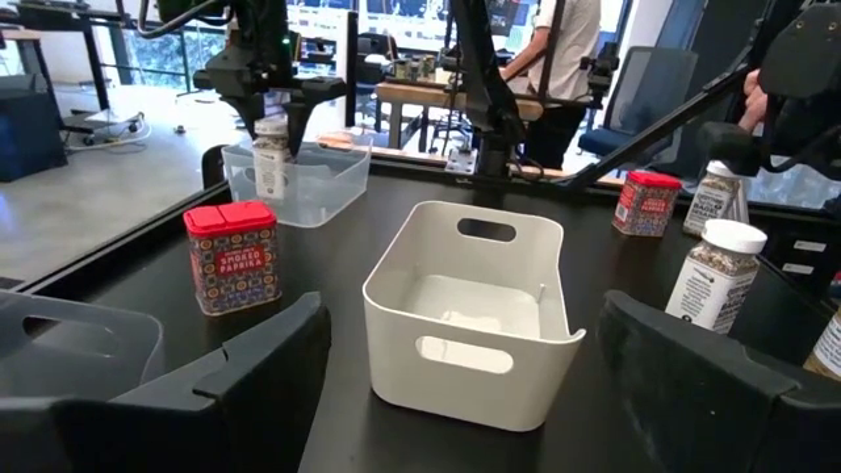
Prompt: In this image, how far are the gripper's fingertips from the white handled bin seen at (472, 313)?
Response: About 13 inches straight-line.

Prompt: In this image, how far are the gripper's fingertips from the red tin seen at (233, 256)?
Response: About 13 inches straight-line.

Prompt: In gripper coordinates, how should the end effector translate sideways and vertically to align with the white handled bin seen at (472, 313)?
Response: It's 1 inch to the right and 6 inches down.

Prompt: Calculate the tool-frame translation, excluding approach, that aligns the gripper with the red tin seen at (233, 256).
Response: The sideways and vertical offset from the gripper's axis to the red tin seen at (233, 256) is 7 inches left and 3 inches down.

